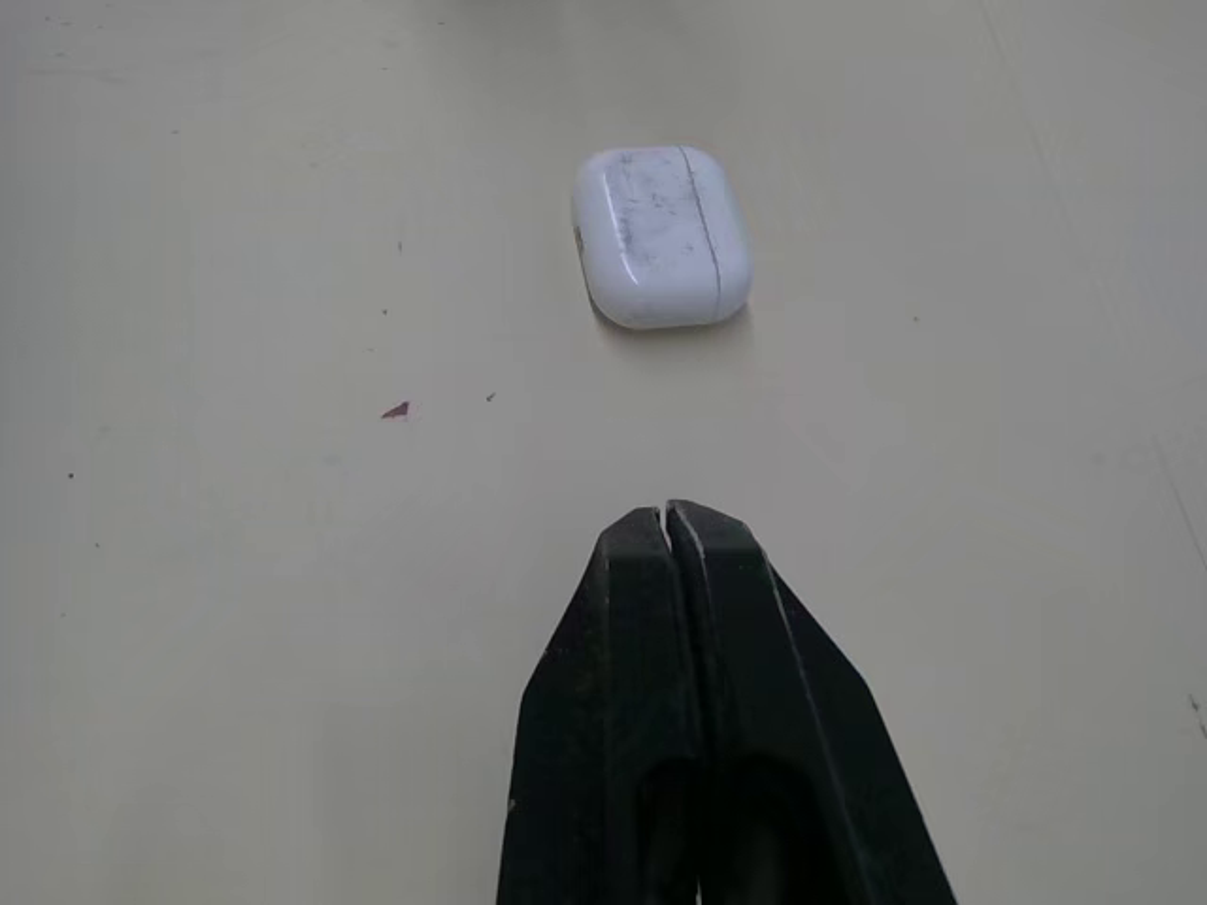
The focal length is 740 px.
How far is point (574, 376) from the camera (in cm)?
18.7
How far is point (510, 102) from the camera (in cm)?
21.3
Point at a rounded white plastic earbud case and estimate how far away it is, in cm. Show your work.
Pixel: (661, 230)
Opposite edges: (580, 248), (744, 224)
Size in pixels = sqrt((744 - 580)**2 + (248 - 224)**2) = 166 px
Physical size ~ 4.4 cm
Distance = focal length * physical size / size in pixels = 740 * 4.4 / 166 = 19.6 cm
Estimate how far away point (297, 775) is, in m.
0.142
